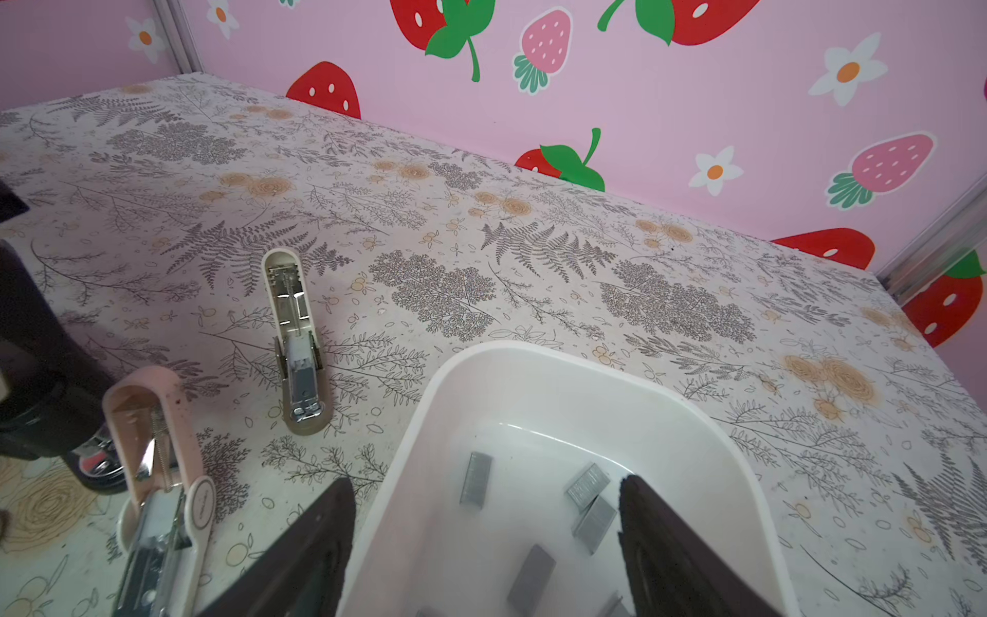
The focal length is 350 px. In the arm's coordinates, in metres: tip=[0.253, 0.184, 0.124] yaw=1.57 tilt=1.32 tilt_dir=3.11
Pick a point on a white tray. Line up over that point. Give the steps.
White tray: pixel (522, 403)
Where the gripper would land: (453, 596)
Gap right in the image ~ 0.036 m
Gap up in the image ~ 0.086 m
Image right, in the arm's axes = (cos(yaw), sin(yaw)) = (cos(1.57), sin(1.57)) = (0.001, 1.000)
Image up, in the arm's axes = (-sin(yaw), cos(yaw)) = (-1.000, 0.001)
Move = gap right * image right + gap up * image up = 0.036 * (0.001, 1.000) + 0.086 * (-1.000, 0.001) = (-0.086, 0.036) m
Goal = tip + move = (0.253, 0.184) + (-0.086, 0.036) = (0.167, 0.220) m
Length of the move = sqrt((-0.086)**2 + 0.036**2) = 0.093 m
Lined up before moving (within 0.02 m)? 0.093 >= 0.02, so no
